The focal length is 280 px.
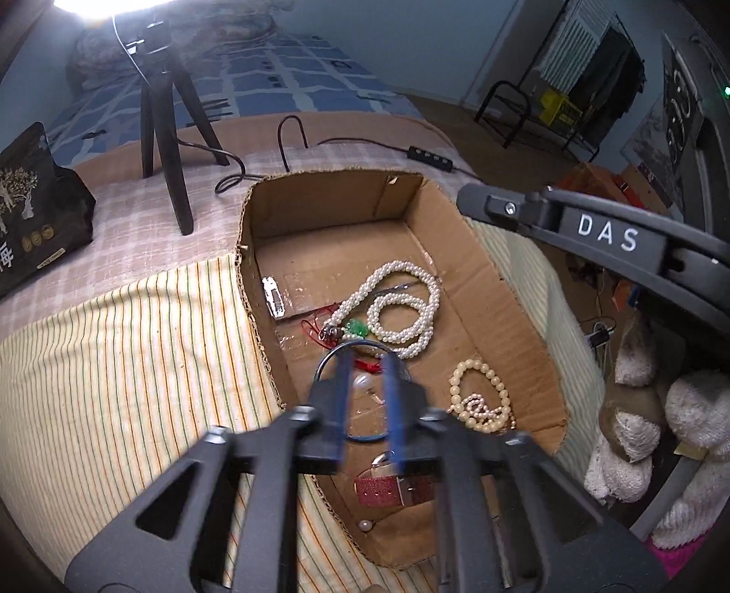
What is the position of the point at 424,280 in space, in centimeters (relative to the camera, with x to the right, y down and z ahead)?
(5.1, -0.7, 24.2)

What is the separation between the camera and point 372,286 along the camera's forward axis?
0.22 m

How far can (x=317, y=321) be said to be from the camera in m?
0.20

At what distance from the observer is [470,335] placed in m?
0.24

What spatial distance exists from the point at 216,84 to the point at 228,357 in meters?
0.61

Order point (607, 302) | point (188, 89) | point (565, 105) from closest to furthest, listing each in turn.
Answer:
1. point (188, 89)
2. point (607, 302)
3. point (565, 105)

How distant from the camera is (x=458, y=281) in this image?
24.0 cm

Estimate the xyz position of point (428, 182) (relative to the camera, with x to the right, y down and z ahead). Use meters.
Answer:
(0.058, -0.098, 0.243)

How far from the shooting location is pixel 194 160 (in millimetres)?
272

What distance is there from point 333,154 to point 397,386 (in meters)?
0.32

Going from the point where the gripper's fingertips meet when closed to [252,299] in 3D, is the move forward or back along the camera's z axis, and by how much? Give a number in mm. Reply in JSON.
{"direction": "forward", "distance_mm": 19}

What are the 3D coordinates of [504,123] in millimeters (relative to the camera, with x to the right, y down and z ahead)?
(1081, -1287, 1725)

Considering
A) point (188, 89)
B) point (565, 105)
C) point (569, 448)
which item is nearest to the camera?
point (188, 89)

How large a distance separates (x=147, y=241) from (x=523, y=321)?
13.14 inches

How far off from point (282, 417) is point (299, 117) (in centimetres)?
42.8

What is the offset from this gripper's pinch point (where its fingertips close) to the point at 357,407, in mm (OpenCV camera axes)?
(-5, 47, 51)

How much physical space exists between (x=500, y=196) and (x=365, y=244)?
15.1 cm

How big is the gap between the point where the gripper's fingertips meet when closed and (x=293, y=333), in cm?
8.3

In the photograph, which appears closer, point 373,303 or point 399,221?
point 373,303

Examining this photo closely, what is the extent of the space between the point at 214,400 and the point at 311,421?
0.13 metres

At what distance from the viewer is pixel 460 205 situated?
0.14 metres

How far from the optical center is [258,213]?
0.20 m

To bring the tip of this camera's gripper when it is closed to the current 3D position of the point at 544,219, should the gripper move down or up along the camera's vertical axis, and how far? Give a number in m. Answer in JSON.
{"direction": "up", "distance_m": 0.058}

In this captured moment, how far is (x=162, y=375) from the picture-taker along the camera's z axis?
0.16 metres

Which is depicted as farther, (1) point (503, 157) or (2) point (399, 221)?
(1) point (503, 157)

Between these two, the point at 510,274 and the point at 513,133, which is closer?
the point at 510,274

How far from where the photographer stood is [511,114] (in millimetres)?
1787
